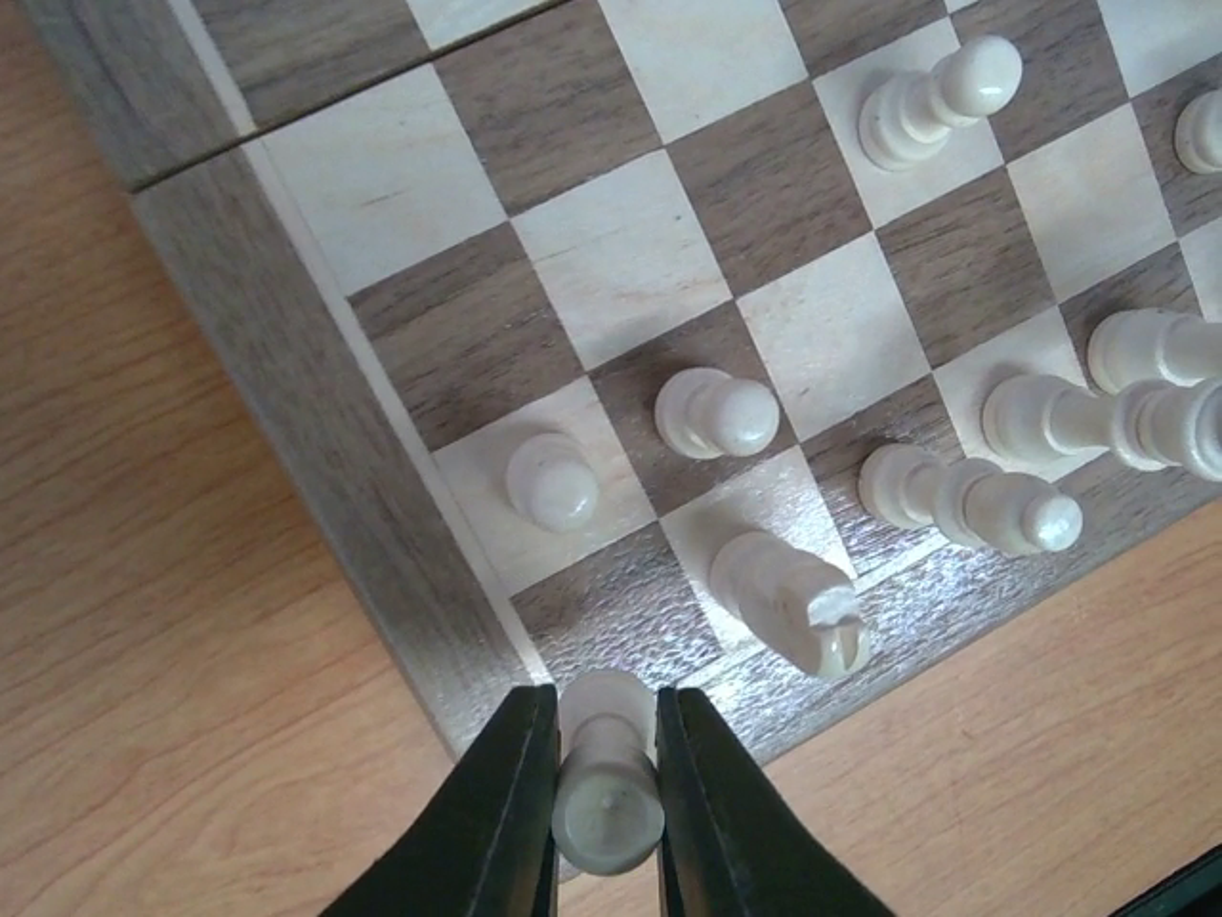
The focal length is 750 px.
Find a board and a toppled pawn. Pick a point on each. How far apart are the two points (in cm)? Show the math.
Board: at (608, 195), depth ≈ 13.1 cm
Toppled pawn: at (909, 115), depth ≈ 12.7 cm
Gap in the image plane ≈ 5.3 cm
Depth gap = 13.1 - 12.7 = 0.4 cm
Total distance = √(gap in the image plane² + depth gap²) = √(5.3² + 0.4²) = 5.3 cm
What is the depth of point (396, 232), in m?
0.12
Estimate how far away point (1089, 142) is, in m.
0.15
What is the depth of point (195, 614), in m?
0.15
